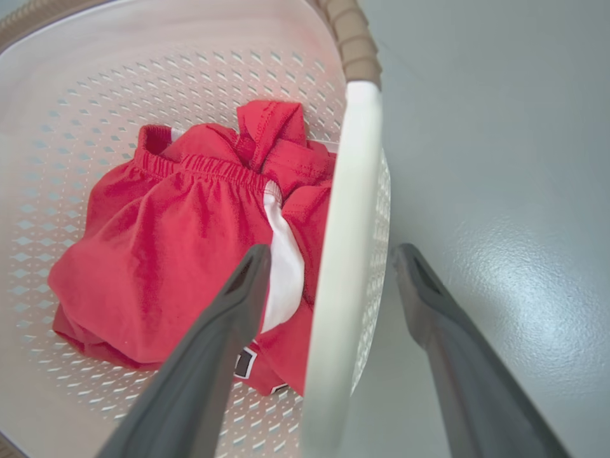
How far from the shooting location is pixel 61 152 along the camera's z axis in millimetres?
250

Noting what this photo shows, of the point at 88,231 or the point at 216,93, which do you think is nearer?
the point at 216,93

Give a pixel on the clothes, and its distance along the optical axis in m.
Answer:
(169, 267), 0.181 m

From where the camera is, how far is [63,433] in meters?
0.164

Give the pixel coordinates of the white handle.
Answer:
(339,267)

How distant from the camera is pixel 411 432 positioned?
0.194 m

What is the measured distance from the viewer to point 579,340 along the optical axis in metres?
0.166

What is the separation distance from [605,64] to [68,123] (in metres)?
0.372

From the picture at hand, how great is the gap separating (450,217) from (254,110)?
143mm

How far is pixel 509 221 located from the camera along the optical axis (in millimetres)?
189

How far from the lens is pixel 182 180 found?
0.651 feet

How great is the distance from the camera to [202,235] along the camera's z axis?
0.595ft

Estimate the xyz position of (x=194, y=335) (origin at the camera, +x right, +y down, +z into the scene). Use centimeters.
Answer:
(-2.5, 2.5, 7.4)

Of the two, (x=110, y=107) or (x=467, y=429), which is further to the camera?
(x=110, y=107)

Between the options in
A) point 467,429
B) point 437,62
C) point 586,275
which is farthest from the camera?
point 437,62

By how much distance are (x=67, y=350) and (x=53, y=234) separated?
0.093 metres

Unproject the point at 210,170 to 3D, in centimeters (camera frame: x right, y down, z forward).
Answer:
(-5.8, -3.6, 19.7)

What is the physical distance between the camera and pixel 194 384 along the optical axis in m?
0.065

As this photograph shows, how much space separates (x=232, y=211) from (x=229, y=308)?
11.0cm
